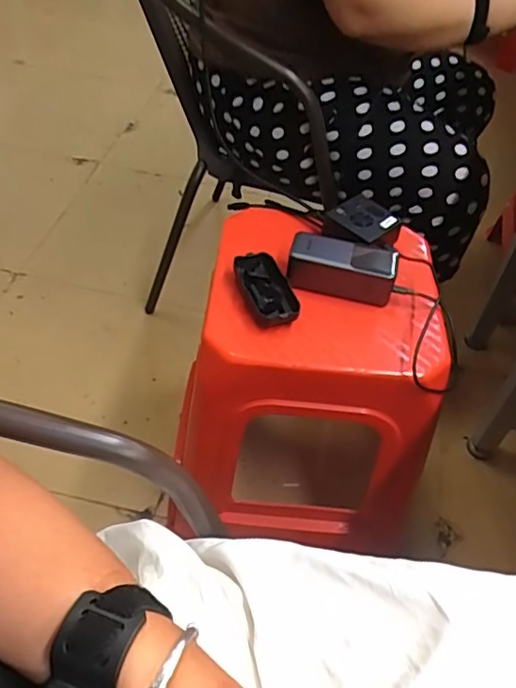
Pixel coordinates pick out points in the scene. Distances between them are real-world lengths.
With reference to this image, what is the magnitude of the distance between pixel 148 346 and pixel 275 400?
711mm

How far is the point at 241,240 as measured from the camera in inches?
32.90

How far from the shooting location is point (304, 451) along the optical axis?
1.148 metres

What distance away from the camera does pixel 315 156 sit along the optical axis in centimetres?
99.3

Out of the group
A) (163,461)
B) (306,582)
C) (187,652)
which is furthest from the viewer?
(163,461)

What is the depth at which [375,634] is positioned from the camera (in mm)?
348

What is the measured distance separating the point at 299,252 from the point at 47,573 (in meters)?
0.506

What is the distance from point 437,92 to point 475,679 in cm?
116.1

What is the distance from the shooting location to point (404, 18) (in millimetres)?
823

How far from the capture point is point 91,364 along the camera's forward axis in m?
1.373

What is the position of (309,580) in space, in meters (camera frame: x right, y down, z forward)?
(0.036, 0.162, 0.395)

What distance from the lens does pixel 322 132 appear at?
0.958 metres

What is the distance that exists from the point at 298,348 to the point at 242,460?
52.3 cm

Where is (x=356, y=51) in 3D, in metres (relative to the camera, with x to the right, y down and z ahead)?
(0.147, -0.433, 0.870)

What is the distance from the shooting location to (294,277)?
729 mm

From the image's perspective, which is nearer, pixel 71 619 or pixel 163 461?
pixel 71 619

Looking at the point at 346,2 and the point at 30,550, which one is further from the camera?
the point at 346,2

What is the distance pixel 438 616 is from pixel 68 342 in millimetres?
1222

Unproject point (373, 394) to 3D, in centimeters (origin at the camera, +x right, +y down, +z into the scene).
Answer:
(13.6, 5.9, 68.2)

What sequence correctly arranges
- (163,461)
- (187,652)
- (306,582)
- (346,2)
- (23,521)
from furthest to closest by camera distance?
(346,2) > (163,461) > (306,582) > (23,521) > (187,652)

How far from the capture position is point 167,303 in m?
1.445

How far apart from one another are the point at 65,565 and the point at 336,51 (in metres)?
0.831
